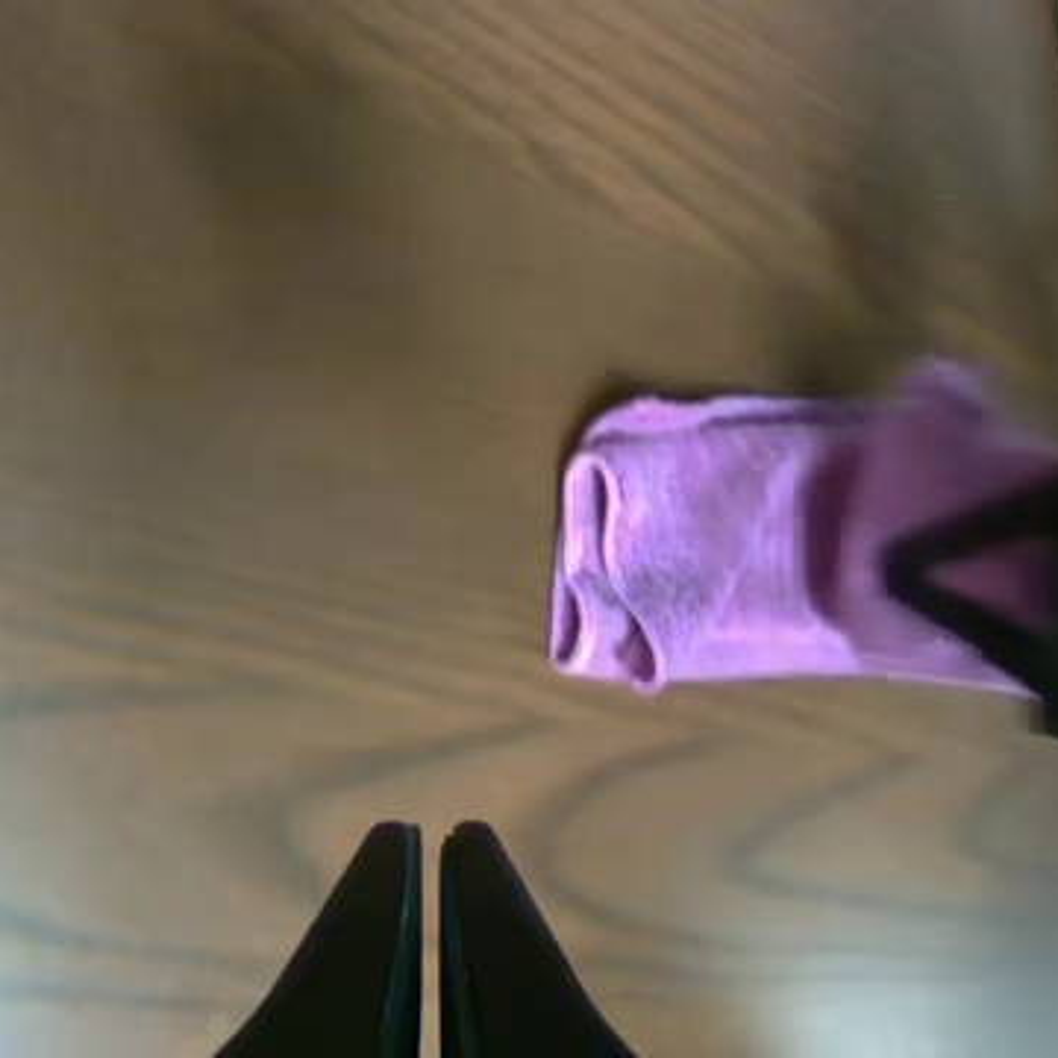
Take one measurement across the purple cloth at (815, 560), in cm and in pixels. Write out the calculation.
Actual size ≈ 10.7 cm
Edges: (815, 401), (815, 674)
Size in the image = 674 − 401 = 273 px
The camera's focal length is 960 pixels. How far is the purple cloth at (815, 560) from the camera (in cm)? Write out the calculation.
Depth = focal length × actual size / size in the image = 960 × 10.7 / 273 = 37.6 cm
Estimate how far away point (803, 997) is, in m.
0.382
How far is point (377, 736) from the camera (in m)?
0.294
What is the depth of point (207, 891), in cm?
27.0
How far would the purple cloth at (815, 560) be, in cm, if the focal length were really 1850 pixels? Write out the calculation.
Depth = focal length × actual size / size in the image = 1850 × 10.7 / 273 = 72.5 cm
